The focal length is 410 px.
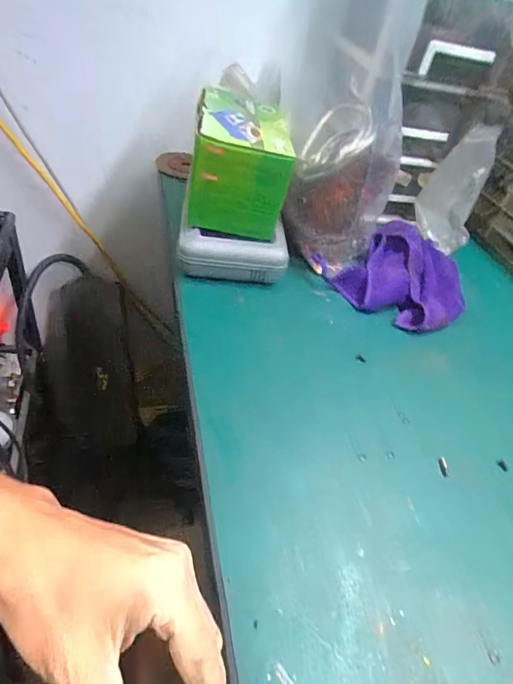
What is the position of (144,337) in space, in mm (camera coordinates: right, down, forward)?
(-278, -11, 1013)

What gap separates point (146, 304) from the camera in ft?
3.15

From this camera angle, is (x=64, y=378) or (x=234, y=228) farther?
(x=64, y=378)

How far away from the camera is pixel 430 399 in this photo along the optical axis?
402 millimetres

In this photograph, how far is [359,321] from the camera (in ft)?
1.55

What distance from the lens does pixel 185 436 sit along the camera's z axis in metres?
1.06

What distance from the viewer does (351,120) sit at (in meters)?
0.50

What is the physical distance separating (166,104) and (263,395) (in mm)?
714

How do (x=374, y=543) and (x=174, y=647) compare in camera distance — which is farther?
(x=374, y=543)

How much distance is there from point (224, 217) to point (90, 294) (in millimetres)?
554

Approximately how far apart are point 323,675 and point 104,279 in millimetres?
822

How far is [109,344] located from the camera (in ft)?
3.27

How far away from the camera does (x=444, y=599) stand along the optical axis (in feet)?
0.91

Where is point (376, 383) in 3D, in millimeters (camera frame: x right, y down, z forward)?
(119, 41, 407)

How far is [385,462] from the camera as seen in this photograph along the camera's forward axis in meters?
0.35

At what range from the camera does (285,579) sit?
27.0 cm

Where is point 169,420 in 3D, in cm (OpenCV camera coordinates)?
(-23.2, 20.8, 108.7)

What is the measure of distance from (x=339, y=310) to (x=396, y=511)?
235mm

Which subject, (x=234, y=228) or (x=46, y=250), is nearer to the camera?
(x=234, y=228)

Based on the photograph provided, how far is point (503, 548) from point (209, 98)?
56.4 centimetres

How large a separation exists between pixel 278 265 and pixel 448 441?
0.845 ft

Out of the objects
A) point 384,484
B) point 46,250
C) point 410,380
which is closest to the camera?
point 384,484

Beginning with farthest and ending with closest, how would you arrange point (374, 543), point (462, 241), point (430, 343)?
point (462, 241)
point (430, 343)
point (374, 543)
